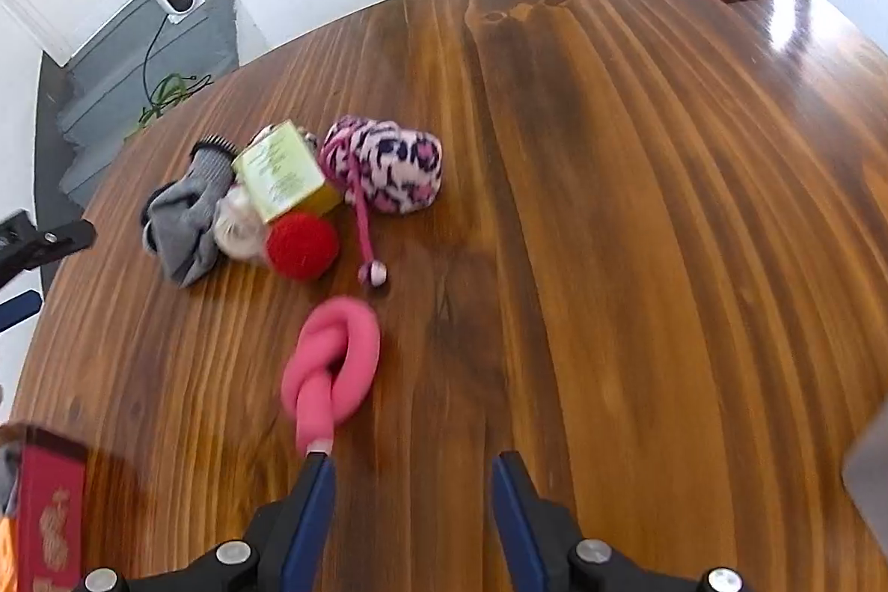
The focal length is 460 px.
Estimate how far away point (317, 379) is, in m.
0.210
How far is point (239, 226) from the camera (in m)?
0.266
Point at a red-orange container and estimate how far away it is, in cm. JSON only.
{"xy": [38, 525], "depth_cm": 23.4}
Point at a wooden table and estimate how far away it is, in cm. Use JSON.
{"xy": [646, 210], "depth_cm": 20.3}
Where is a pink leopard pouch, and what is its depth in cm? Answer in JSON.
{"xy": [390, 165], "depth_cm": 22.5}
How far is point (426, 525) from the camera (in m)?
0.184
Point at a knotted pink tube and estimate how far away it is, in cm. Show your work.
Pixel: (334, 361)
Endpoints: (289, 359), (369, 392)
Size in pixels = sqrt((369 - 289)^2 + (392 - 359)^2) = 87 px
Real size ≈ 4.3 cm
Distance = focal length * real size / size in pixels = 460 * 4.3 / 87 = 22.7 cm
